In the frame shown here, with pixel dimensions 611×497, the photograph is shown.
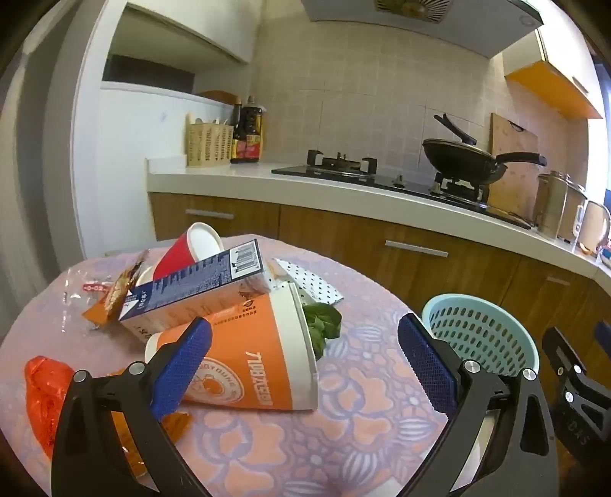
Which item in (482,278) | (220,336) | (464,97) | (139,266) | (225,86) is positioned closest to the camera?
(220,336)

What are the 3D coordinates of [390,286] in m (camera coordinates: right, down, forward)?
(0.190, 0.074, 0.500)

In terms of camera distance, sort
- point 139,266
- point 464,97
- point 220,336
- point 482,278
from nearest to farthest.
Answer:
point 220,336
point 139,266
point 482,278
point 464,97

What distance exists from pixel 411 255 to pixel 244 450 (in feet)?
1.495

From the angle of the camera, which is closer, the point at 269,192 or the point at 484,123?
the point at 269,192

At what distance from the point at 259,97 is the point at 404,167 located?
0.730m

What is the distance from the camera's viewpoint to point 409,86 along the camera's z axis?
0.742 m

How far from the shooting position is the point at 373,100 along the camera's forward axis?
80.9cm

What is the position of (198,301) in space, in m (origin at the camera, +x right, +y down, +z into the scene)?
(-0.075, 0.033, 0.150)

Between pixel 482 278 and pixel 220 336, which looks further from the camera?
pixel 482 278

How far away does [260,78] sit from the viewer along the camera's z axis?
85.7 centimetres

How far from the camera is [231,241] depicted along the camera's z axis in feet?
1.304

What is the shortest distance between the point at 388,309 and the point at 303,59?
3.515 ft

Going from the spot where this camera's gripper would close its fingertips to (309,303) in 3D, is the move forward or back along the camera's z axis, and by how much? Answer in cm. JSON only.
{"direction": "forward", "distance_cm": 8.9}

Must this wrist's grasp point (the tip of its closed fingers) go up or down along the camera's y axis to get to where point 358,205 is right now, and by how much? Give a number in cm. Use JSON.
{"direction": "up", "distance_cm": 12.6}

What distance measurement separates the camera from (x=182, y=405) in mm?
136

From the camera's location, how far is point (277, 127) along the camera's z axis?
94.5 cm

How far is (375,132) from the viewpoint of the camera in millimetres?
866

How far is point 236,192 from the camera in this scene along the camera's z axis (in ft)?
1.584

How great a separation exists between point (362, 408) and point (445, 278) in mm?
414

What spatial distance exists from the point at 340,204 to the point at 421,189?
280mm

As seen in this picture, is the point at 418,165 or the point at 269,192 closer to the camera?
the point at 269,192

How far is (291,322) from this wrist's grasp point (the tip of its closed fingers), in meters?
0.013

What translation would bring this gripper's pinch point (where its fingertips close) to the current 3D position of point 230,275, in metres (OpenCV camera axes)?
(-0.051, -0.020, 0.023)

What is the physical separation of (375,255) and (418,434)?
38.3 cm

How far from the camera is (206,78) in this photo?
34.41 inches

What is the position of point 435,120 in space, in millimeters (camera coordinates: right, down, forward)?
(558, -570, 774)
